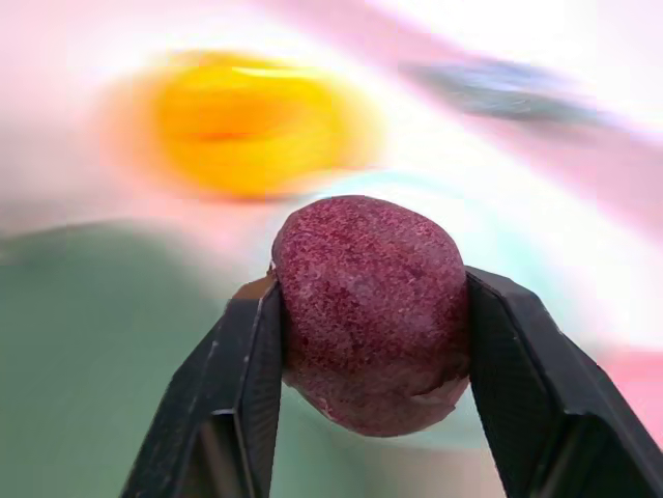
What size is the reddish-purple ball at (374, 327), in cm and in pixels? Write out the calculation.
Physical size ~ 5.4 cm
Opposite edges: (362, 196), (385, 436)
Apparent size = sqrt((385 - 362)**2 + (436 - 196)**2) = 241 px
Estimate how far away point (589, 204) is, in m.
0.344
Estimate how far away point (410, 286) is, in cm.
8.3
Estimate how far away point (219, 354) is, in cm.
6.6
